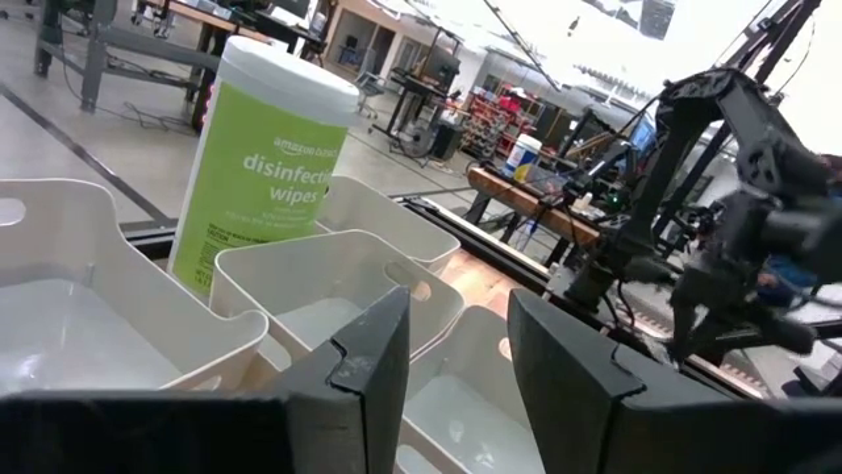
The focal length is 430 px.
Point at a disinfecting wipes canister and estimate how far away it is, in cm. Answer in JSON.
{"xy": [279, 119], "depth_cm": 30.0}
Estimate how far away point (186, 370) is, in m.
0.29
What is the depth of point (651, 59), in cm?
441.5
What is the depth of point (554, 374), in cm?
7.9
